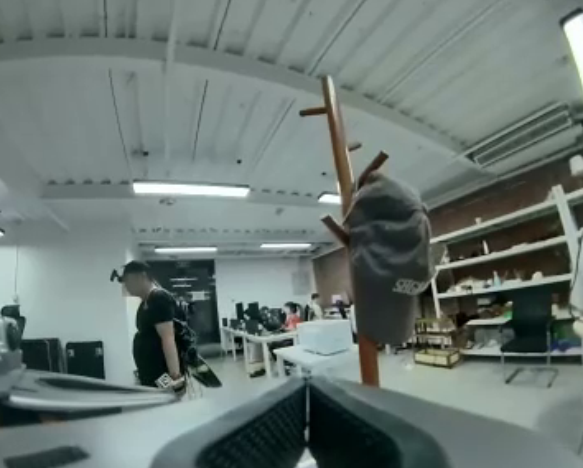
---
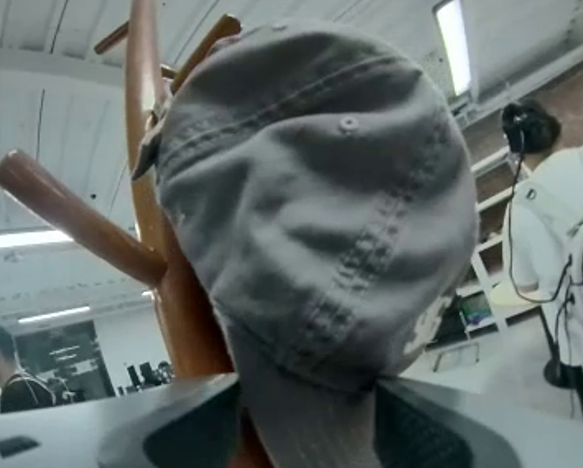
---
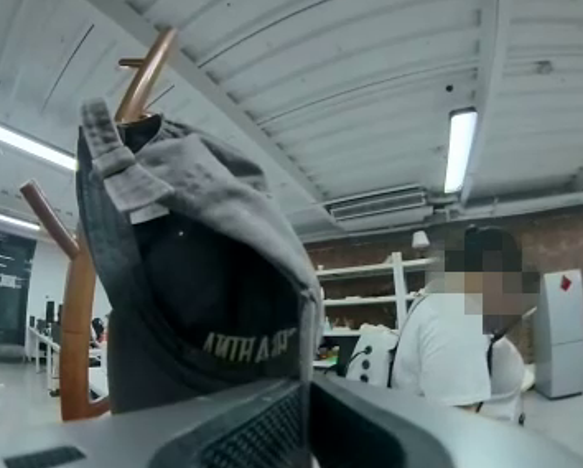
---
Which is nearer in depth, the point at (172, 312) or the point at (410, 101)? point at (172, 312)
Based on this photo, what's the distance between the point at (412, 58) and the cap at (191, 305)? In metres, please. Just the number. 2.08
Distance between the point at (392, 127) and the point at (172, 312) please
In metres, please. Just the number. 2.52
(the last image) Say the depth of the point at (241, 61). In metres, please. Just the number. 1.57
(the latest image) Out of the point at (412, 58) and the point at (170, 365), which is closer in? point at (170, 365)
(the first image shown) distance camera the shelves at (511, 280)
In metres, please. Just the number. 2.51
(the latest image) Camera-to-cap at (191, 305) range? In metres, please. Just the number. 0.13
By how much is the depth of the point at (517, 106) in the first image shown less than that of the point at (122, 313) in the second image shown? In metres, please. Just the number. 2.28
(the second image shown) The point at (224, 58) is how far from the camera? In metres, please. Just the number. 0.10
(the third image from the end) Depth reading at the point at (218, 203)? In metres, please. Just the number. 3.79
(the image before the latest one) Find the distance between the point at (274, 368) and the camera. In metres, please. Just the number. 0.09
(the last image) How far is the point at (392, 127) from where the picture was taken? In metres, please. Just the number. 2.18
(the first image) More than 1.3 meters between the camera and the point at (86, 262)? yes
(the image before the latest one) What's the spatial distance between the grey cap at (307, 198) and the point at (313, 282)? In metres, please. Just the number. 0.03
